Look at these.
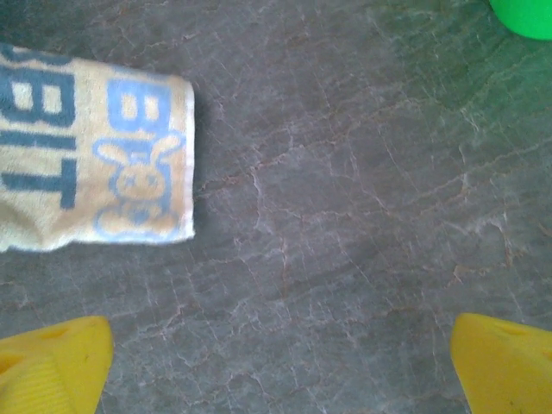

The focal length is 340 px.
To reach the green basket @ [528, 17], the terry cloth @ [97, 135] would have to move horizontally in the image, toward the right.
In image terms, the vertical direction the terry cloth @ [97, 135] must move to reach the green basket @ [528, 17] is up.
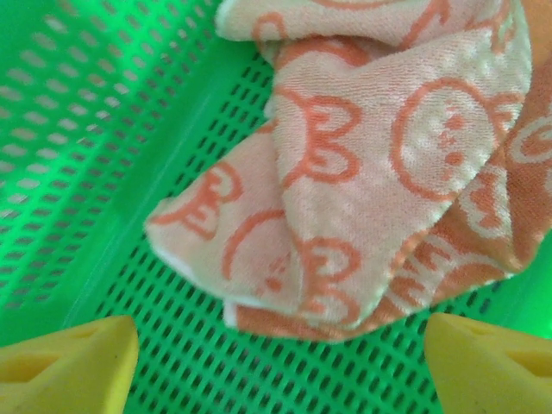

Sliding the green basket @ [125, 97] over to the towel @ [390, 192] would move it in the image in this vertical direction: down.
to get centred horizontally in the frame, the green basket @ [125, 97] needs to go right.
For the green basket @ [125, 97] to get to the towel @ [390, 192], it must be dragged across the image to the right.
